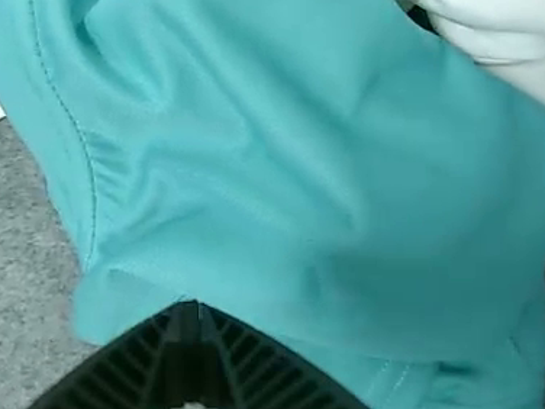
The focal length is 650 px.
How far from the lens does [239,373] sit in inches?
4.20

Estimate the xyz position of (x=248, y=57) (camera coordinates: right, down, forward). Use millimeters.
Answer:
(-6, -38, 168)

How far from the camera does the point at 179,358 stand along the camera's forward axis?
4.52 inches

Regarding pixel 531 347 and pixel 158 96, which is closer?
pixel 158 96

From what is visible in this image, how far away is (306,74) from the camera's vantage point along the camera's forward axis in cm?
17.4

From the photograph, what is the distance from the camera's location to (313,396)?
0.325 feet

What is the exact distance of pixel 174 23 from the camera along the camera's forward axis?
167mm

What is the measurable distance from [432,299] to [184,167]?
82mm

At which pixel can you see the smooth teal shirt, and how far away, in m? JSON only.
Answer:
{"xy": [312, 195], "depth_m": 0.173}

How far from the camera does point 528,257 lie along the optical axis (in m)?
0.204

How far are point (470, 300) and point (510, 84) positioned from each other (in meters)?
0.071

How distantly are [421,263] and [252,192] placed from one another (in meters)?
0.051

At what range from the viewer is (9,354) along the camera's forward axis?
0.235m

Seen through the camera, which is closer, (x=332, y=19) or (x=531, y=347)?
(x=332, y=19)

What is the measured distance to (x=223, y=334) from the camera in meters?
0.119

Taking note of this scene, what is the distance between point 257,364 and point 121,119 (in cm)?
10.4

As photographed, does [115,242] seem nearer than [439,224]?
No

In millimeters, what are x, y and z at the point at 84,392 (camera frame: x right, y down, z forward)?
(-29, 29, 98)
